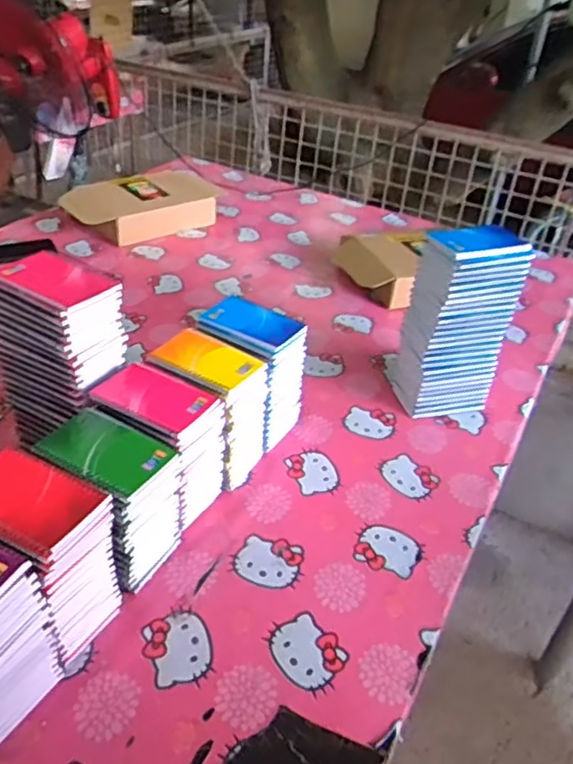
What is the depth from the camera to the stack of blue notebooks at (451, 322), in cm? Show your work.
Opposite edges: (486, 226), (423, 418)
Real span parallel to the image plane ~ 33.4 cm
Span in pixels = sqrt((486 - 423)**2 + (418 - 226)**2) = 202 px
Focal length ~ 640 px
Depth = focal length * real span / span in pixels = 640 * 33.4 / 202 = 105.8 cm
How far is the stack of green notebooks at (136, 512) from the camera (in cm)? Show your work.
Opposite edges: (74, 415), (168, 558)
Real span parallel to the image plane ~ 19.7 cm
Span in pixels = sqrt((168 - 74)**2 + (558 - 415)**2) = 171 px
Depth = focal length * real span / span in pixels = 640 * 19.7 / 171 = 73.7 cm
